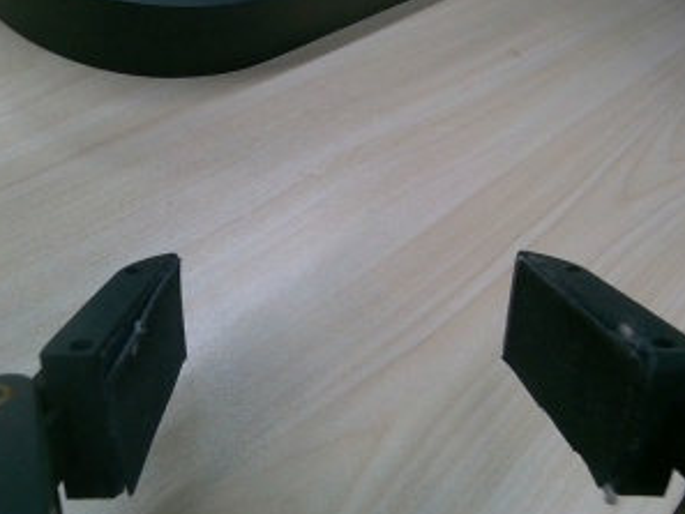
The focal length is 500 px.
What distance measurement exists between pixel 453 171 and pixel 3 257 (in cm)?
15.0

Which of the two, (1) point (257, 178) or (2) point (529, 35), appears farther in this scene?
(2) point (529, 35)

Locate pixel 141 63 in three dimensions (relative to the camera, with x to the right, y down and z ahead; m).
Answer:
(-0.069, -0.066, 0.164)

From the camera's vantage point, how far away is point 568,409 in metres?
0.087

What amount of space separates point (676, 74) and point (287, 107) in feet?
0.668

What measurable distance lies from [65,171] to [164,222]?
0.114 feet

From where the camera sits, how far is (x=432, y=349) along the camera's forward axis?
0.507ft

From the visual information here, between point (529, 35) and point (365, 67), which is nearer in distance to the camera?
point (365, 67)

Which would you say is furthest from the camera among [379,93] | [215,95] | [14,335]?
[379,93]

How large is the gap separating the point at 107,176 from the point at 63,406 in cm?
10.5

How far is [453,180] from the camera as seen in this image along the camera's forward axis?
188 mm

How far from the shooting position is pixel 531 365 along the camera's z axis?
9.7 centimetres

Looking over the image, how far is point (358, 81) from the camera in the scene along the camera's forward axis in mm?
198

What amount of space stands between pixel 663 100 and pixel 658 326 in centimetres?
21.7

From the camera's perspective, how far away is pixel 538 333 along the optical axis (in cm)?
9.4

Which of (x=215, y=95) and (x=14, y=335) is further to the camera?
(x=215, y=95)

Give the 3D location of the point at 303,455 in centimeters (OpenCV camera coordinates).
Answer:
(-1.1, 5.2, 13.1)

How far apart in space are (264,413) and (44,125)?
0.114 metres

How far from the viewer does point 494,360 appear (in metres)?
0.158

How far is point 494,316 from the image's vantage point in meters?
0.166

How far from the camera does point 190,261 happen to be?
0.477ft

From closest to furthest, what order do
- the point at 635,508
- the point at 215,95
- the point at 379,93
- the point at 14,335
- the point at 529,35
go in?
the point at 14,335, the point at 635,508, the point at 215,95, the point at 379,93, the point at 529,35

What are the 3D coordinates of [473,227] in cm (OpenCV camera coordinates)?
(4.6, -1.1, 18.0)
